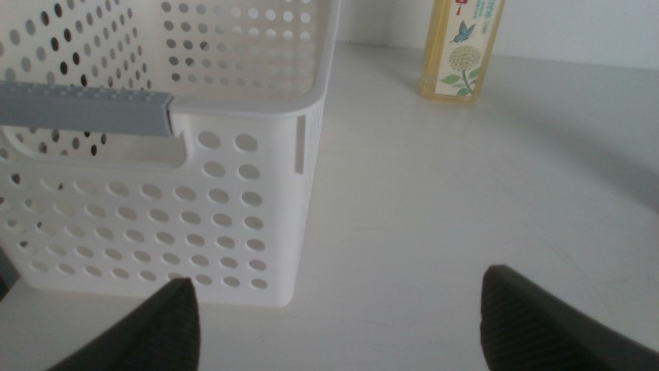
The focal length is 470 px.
<question>Estimate the extra distance from the camera to the yellow bottle near (464, 52) compared with the dustbin near (206, 155). In cm, please. Tell me briefly.</question>
<answer>Estimated 25.6 cm.</answer>
<question>Estimate the extra distance from the camera to pixel (105, 304) compared with pixel (0, 213). In cm, please. Tell me briefly.</question>
<answer>Estimated 3.7 cm.</answer>
<question>Estimate the extra distance from the camera to pixel (291, 31) compared with pixel (598, 228). In cm, please. Tell me briefly.</question>
<answer>Estimated 6.8 cm.</answer>
<question>Estimate the camera's range to pixel (447, 135). In cm, please. Tell me briefly.</question>
<answer>43.3 cm, roughly.</answer>
